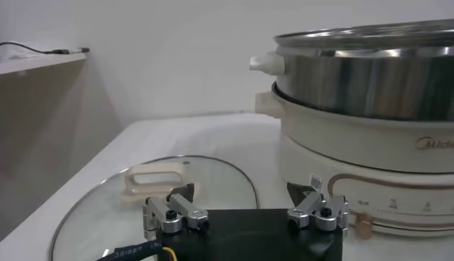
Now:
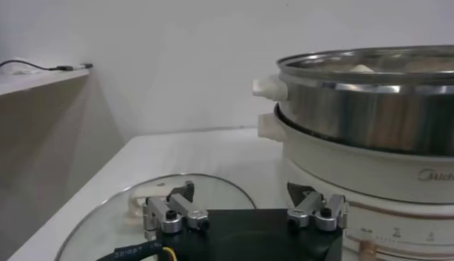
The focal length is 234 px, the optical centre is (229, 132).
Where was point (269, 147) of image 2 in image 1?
[268, 130]
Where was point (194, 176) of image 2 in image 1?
[192, 157]
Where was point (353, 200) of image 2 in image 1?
[350, 173]
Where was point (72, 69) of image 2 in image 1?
[68, 52]
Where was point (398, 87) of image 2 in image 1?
[398, 51]
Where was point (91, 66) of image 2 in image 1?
[88, 50]
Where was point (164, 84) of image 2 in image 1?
[161, 67]
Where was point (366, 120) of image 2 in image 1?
[365, 88]
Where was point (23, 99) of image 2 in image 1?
[20, 84]
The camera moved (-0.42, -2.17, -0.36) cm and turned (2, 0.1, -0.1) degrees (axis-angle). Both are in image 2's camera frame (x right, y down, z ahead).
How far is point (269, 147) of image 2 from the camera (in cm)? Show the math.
Match in image 1: (268, 130)
Lens distortion: small
Without the rotation = (268, 130) rotated by (-2, -0.1, 0.1) degrees = (268, 138)
Disparity in y = 138 - 147 = -9 px, too small to triangulate
Depth ≈ 57.3 cm
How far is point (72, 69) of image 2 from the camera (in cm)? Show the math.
Match in image 1: (68, 52)
Lens distortion: small
Without the rotation = (68, 52) rotated by (-2, -0.1, 0.1) degrees = (69, 61)
Disparity in y = 61 - 69 = -8 px, too small to triangulate
Depth ≈ 59.8 cm
